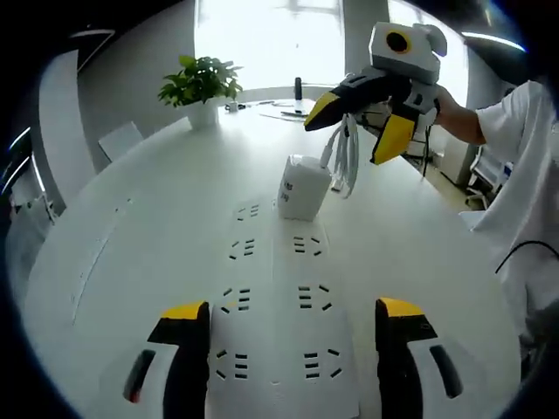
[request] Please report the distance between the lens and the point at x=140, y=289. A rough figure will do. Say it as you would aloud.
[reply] Fourteen centimetres
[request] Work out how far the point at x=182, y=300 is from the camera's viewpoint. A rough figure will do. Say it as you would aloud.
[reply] Thirteen centimetres
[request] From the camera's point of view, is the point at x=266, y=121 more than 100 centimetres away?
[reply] No
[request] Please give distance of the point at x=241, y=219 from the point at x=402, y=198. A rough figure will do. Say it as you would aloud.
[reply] Twenty-two centimetres
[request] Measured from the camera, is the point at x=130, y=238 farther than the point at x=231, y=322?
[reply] Yes
